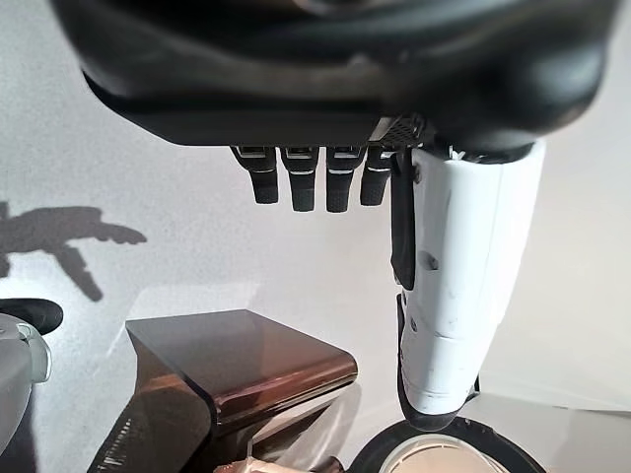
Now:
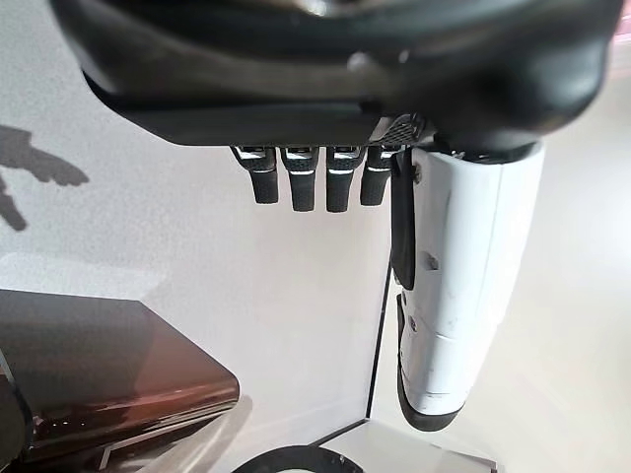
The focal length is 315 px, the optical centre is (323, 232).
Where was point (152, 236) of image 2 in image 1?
[242, 252]
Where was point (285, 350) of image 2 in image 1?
[379, 334]
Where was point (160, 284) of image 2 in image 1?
[258, 292]
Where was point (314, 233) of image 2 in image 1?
[378, 217]
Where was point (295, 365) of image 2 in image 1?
[392, 347]
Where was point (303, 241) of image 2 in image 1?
[370, 228]
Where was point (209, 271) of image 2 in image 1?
[295, 273]
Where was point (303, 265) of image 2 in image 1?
[376, 251]
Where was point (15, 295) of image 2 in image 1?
[156, 321]
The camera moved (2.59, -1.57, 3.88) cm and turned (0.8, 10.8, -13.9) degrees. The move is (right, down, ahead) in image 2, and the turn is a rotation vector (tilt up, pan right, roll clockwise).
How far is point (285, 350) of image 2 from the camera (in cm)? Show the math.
In image 1: (379, 334)
Lens distortion: small
With the camera's turn undone = (379, 334) rotated by (-0.8, -10.8, 13.9) degrees = (293, 341)
Disparity in y = 341 - 350 = -9 px, too small to triangulate
Depth ≈ 115.7 cm
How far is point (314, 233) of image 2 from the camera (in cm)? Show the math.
In image 1: (378, 217)
Lens distortion: small
With the camera's turn undone = (378, 217) rotated by (-0.8, -10.8, 13.9) degrees = (320, 228)
Disparity in x = 320 - 314 = 6 px, too small to triangulate
Depth ≈ 123.8 cm
